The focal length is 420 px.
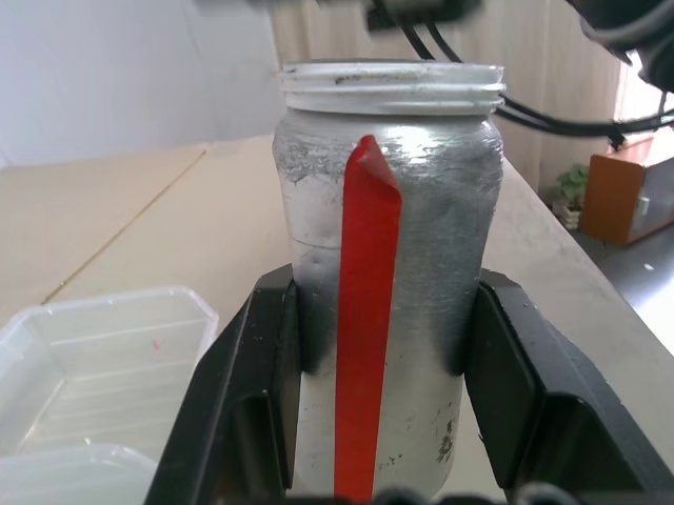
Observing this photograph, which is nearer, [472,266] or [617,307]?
[472,266]

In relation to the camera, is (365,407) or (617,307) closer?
(365,407)

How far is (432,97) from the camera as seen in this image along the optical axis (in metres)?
0.07

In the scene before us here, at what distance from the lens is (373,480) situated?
0.300ft

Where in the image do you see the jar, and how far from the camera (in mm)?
(384, 274), 68 mm

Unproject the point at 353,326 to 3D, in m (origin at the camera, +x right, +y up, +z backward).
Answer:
(0.003, -0.013, -0.072)

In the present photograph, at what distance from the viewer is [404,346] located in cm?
7.7

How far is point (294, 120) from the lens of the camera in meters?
0.07

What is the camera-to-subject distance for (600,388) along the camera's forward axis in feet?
0.20

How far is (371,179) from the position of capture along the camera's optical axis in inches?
2.56

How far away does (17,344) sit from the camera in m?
0.23

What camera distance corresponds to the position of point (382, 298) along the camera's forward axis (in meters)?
0.07

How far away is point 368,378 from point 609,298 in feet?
0.80

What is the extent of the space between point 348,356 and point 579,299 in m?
0.24

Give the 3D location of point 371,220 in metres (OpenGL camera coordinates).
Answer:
(0.005, 0.005, -0.067)

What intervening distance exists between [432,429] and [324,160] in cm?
6.3

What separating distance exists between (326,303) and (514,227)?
313 millimetres

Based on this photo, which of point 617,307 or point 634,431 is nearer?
point 634,431
